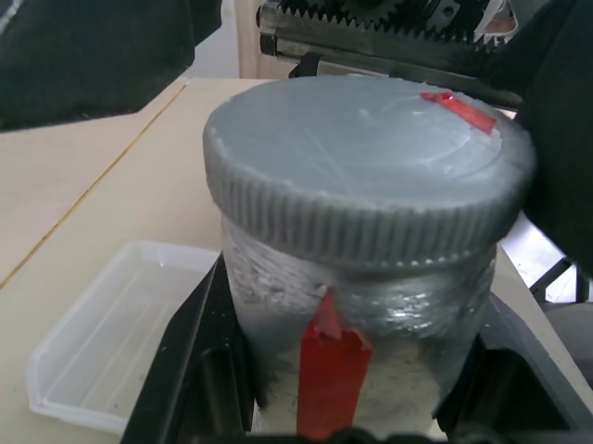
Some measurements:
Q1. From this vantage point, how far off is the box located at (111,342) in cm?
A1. 21.7 cm

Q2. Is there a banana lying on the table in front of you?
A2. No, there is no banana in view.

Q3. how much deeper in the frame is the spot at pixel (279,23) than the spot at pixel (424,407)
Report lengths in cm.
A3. 3.3 cm

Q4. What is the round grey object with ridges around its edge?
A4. A screw-on lid

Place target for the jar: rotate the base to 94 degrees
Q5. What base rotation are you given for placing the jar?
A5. 94 degrees

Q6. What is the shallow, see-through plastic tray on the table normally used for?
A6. It is normally used for holding or storing small items.

